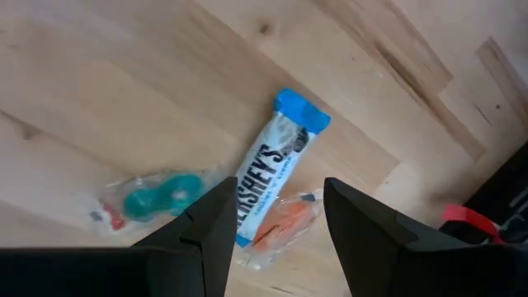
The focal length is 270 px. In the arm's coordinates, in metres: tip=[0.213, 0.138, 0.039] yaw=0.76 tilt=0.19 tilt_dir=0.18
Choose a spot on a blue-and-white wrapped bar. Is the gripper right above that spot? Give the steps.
Blue-and-white wrapped bar: at (268, 178)
Spot straight below the gripper: (271, 152)
Error right in the picture ≈ -0.002 m
Error up in the picture ≈ -0.015 m
Picture right, in the arm's axes = (cos(yaw), sin(yaw)) = (cos(0.76), sin(0.76)) = (0.725, 0.689)
Picture up, in the arm's axes = (-sin(yaw), cos(yaw)) = (-0.689, 0.725)
Move = error right × picture right + error up × picture up = -0.002 × (0.725, 0.689) + (-0.015) × (-0.689, 0.725) = (0.009, -0.012) m
New position = tip + move = (0.213, 0.138) + (0.009, -0.012) = (0.222, 0.126) m
Distance to move = √(0.009² + (-0.012)²) = 0.015 m
Lined up (within 0.02 m)? 0.015 < 0.02, so yes
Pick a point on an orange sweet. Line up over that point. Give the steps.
Orange sweet: at (284, 224)
Spot straight below the gripper: (271, 152)
Error right in the picture ≈ 0.012 m
Error up in the picture ≈ -0.061 m
Picture right, in the arm's axes = (cos(yaw), sin(yaw)) = (cos(0.76), sin(0.76)) = (0.725, 0.689)
Picture up, in the arm's axes = (-sin(yaw), cos(yaw)) = (-0.689, 0.725)
Move = error right × picture right + error up × picture up = 0.012 × (0.725, 0.689) + (-0.061) × (-0.689, 0.725) = (0.051, -0.036) m
New position = tip + move = (0.213, 0.138) + (0.051, -0.036) = (0.264, 0.102) m
Distance to move = √(0.051² + (-0.036)²) = 0.062 m
Lined up to begin with (within 0.02 m)? 0.062 ≥ 0.02, so no
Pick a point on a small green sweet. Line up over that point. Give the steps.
Small green sweet: at (157, 198)
Spot straight below the gripper: (271, 152)
Error right in the picture ≈ -0.062 m
Error up in the picture ≈ -0.026 m
Picture right, in the arm's axes = (cos(yaw), sin(yaw)) = (cos(0.76), sin(0.76)) = (0.725, 0.689)
Picture up, in the arm's axes = (-sin(yaw), cos(yaw)) = (-0.689, 0.725)
Move = error right × picture right + error up × picture up = -0.062 × (0.725, 0.689) + (-0.026) × (-0.689, 0.725) = (-0.027, -0.062) m
New position = tip + move = (0.213, 0.138) + (-0.027, -0.062) = (0.186, 0.076) m
Distance to move = √((-0.027)² + (-0.062)²) = 0.068 m
Lined up to begin with (within 0.02 m)? 0.068 ≥ 0.02, so no
